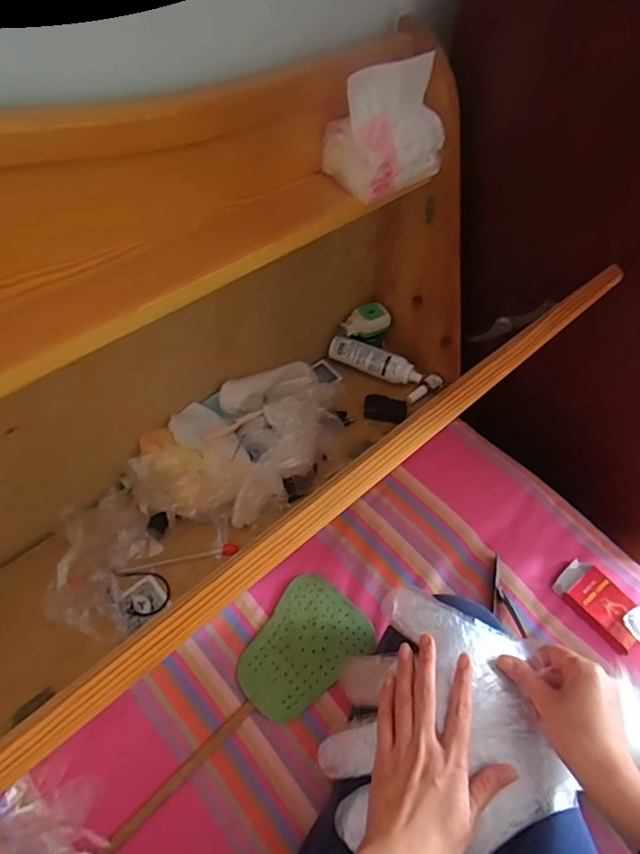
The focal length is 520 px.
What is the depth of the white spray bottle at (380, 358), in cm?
84.1
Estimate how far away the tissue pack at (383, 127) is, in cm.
56.9
